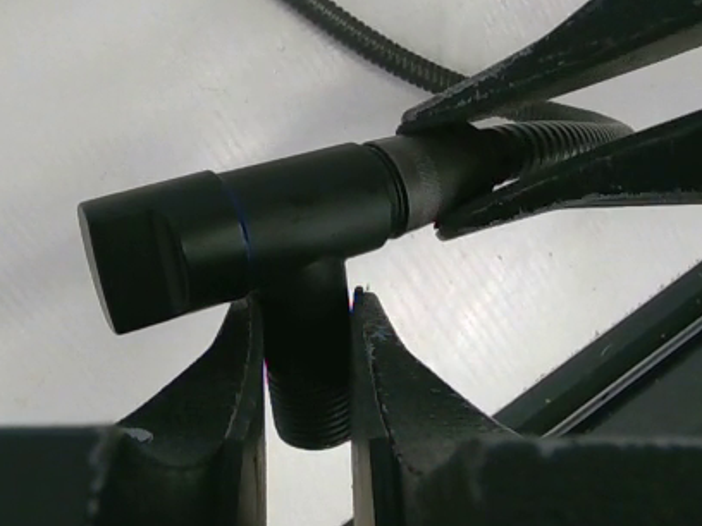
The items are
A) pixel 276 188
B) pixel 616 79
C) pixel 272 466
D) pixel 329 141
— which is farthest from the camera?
pixel 616 79

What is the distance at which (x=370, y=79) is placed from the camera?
1.032ft

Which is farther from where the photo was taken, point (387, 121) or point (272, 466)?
point (387, 121)

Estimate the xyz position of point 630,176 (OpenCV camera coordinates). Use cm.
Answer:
(4.9, -1.5, 12.0)

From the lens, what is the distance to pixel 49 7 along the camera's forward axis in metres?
0.278

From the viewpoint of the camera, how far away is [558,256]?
13.70 inches

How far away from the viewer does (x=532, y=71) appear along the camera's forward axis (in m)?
0.125

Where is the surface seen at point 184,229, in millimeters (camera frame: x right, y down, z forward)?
(-30, -6, 119)

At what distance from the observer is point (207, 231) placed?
121mm

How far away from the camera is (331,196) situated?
130mm

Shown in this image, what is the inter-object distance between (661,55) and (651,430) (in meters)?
0.294

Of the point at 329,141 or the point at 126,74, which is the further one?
the point at 329,141

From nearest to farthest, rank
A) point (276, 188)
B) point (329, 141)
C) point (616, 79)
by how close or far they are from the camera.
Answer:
point (276, 188), point (329, 141), point (616, 79)

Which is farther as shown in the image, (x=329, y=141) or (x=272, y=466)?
(x=329, y=141)

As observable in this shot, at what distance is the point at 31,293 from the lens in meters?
0.290

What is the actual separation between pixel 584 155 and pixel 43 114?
0.784 feet

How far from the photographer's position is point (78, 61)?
283 mm

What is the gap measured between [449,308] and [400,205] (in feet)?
0.678

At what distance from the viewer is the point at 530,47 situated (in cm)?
12.5

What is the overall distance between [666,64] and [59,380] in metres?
0.336

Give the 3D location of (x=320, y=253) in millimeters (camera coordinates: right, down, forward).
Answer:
(-6, -2, 131)

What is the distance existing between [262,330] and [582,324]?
27.2 centimetres

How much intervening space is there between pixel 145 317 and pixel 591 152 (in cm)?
8.8
